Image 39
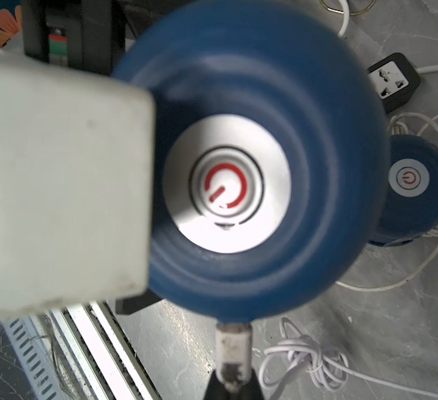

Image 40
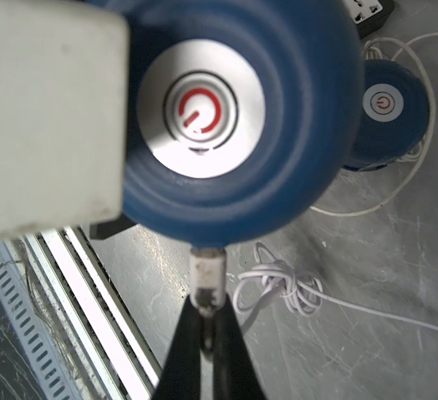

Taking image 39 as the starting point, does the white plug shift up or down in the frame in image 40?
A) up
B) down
A)
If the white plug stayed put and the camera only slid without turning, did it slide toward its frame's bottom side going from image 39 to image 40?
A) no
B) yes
B)
